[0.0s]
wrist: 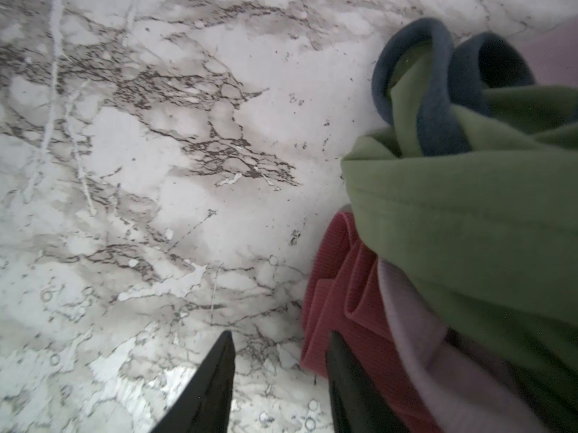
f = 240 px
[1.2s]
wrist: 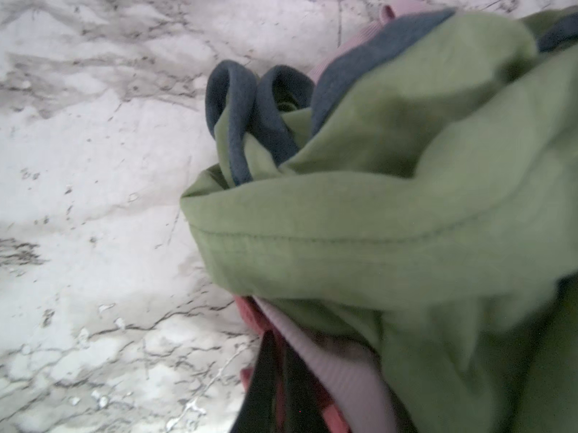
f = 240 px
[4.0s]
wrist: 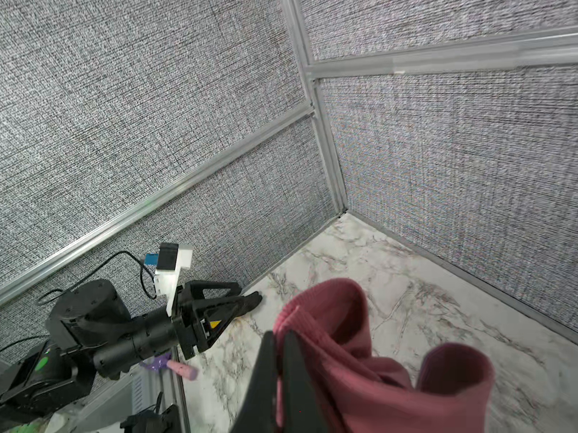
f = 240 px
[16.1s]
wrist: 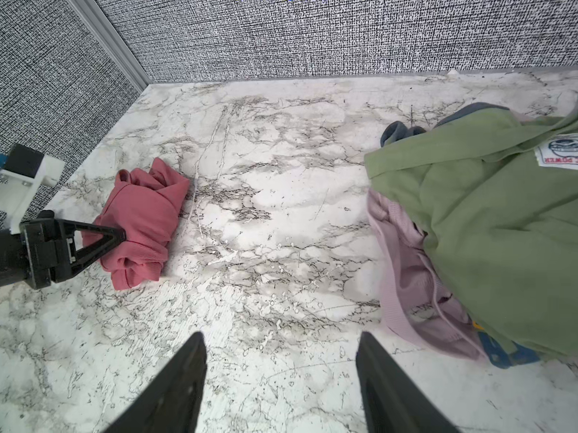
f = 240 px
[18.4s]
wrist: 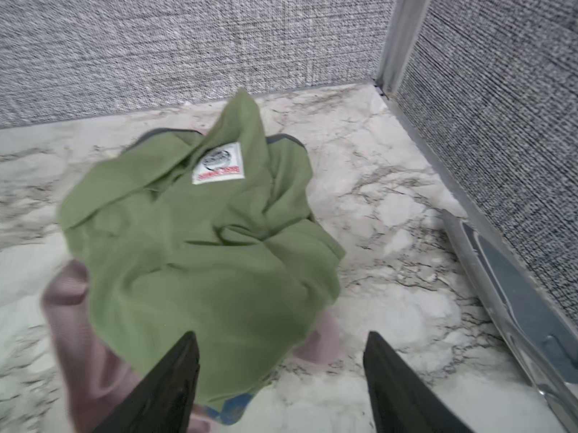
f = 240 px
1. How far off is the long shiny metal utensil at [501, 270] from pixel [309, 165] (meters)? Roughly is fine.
0.20 m
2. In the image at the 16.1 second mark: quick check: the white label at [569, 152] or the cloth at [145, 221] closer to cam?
the white label
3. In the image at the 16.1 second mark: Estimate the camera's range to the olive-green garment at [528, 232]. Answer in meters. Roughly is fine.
0.18 m
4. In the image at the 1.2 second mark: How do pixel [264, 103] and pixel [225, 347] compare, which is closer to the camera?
pixel [264, 103]
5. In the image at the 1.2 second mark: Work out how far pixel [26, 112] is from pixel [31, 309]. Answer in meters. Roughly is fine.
0.11 m
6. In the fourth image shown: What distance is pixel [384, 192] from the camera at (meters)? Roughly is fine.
0.29 m
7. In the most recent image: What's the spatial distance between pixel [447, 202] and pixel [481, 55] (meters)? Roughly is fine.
0.18 m
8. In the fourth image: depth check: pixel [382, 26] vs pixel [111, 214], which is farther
pixel [382, 26]
